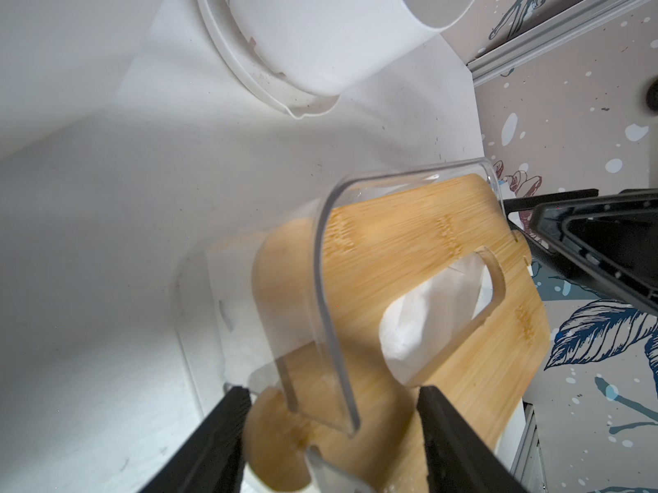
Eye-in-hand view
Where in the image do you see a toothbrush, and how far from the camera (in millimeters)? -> Not in the image.
does the camera sit more than 90 mm from the bamboo lid located at column 417, row 238
Return a boolean. -> True
Looking at this photo, what's the depth of point column 139, row 284? Measure in millimeters. -> 125
What's the camera depth reading for point column 151, row 439? Measure in millimeters. -> 122
